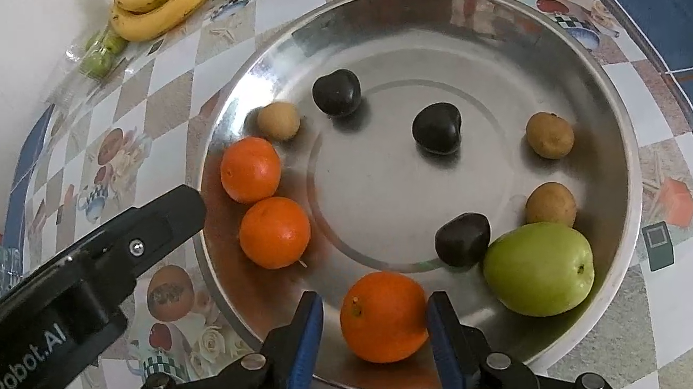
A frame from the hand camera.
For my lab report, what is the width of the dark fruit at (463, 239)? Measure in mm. 24 mm
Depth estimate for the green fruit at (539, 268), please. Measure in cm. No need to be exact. 10 cm
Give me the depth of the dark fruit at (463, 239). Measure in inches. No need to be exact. 5 in
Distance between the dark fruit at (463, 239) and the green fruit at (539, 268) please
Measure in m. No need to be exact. 0.04 m
